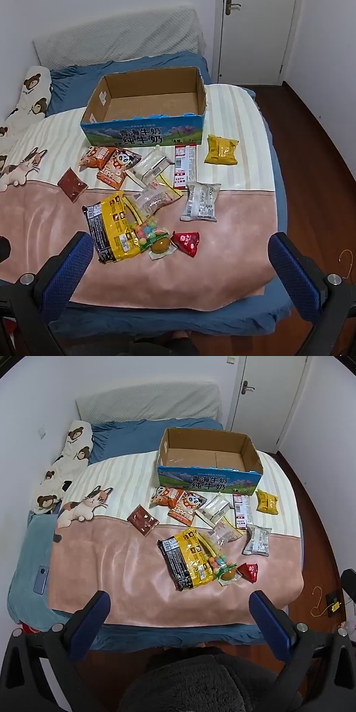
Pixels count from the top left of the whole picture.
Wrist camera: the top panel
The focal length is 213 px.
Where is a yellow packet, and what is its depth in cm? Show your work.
Position in the image: (220, 150)
Edge pixels: (208, 148), (234, 152)
Size in pixels = √((234 − 208)² + (152 − 148)²) = 26 px
Real size ≈ 6.8 cm
Depth = focal length × real size ÷ size in pixels = 213 × 6.8 ÷ 26 = 55.7 cm
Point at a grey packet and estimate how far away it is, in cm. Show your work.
Position in the image: (201, 202)
Edge pixels: (198, 220), (202, 183)
Size in pixels = √((202 − 198)² + (220 − 183)²) = 37 px
Real size ≈ 8.4 cm
Depth = focal length × real size ÷ size in pixels = 213 × 8.4 ÷ 37 = 48.4 cm
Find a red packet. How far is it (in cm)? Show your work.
Position in the image: (186, 243)
Edge pixels: (174, 244), (198, 244)
Size in pixels = 198 − 174 = 24 px
Real size ≈ 5.0 cm
Depth = focal length × real size ÷ size in pixels = 213 × 5.0 ÷ 24 = 44.4 cm
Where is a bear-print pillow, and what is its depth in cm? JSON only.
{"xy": [20, 111], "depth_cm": 111.2}
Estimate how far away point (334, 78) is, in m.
1.244
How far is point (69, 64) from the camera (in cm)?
151.4
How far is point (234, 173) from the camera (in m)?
0.515
